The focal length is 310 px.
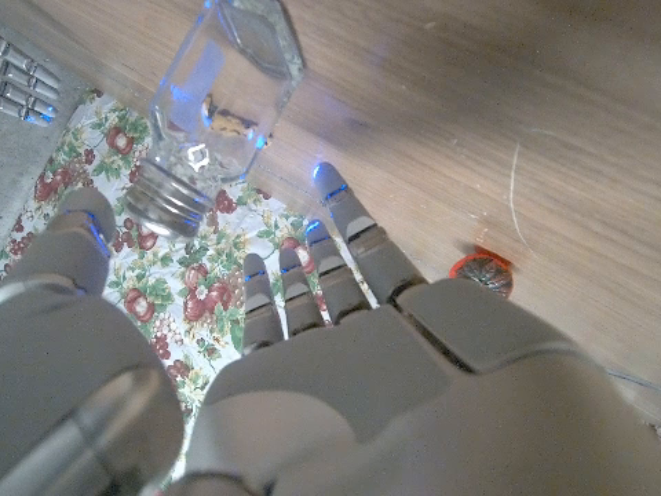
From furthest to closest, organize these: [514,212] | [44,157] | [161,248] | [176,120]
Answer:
[44,157], [161,248], [514,212], [176,120]

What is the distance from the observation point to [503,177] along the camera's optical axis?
15.1cm

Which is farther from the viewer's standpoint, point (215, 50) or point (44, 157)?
point (44, 157)

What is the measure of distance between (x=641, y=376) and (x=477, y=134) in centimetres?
34.2

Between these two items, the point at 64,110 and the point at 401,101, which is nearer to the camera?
the point at 401,101

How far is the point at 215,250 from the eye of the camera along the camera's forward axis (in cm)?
72.1

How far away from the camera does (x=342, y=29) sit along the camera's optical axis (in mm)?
119

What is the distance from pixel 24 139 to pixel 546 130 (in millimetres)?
1174

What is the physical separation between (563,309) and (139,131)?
946mm

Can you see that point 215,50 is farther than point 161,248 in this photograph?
No

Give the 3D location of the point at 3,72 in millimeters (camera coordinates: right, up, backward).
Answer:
(-382, 189, -322)

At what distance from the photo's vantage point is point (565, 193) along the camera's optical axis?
0.452 ft

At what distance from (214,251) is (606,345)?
677 millimetres

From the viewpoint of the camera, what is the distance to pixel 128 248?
74.7cm

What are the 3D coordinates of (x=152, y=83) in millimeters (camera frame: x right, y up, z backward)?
(-227, 191, -370)

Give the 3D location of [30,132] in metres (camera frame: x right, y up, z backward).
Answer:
(-0.851, 0.300, -0.787)

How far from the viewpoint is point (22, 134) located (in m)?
0.77

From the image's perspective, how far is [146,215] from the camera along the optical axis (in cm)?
12.2

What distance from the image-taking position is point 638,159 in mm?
105

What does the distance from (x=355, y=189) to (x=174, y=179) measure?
19.7 centimetres

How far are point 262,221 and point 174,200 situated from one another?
607mm

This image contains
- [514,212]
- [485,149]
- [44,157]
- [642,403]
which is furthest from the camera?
[44,157]

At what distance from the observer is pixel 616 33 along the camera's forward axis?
78 mm
